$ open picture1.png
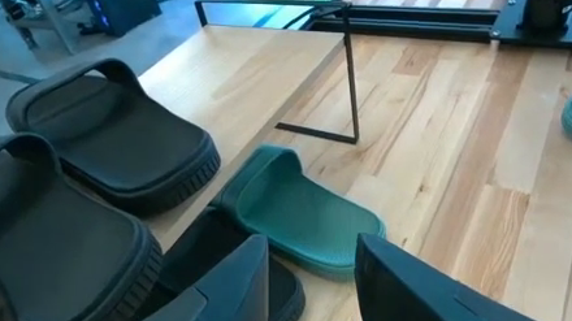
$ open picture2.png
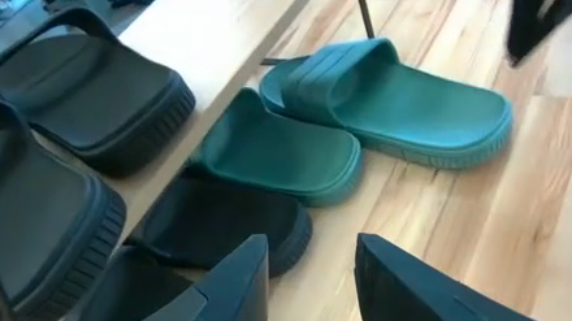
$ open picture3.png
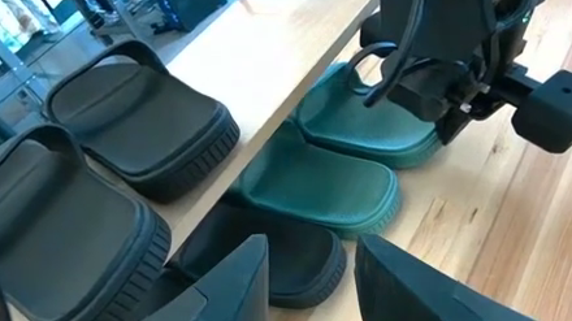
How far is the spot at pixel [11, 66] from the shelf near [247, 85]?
280 centimeters
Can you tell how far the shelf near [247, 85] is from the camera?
35 centimeters
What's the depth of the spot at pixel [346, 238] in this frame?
38 centimeters
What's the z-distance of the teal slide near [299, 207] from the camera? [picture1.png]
45 centimeters
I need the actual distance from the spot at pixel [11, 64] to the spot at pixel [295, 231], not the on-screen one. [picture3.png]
282 centimeters
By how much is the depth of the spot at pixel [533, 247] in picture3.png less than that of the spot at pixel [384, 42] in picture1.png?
41 centimeters
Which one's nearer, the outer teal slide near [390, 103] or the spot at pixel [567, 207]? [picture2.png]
the spot at pixel [567, 207]
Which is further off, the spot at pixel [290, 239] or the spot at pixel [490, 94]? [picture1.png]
the spot at pixel [490, 94]
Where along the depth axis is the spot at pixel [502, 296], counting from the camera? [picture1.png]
36 centimeters
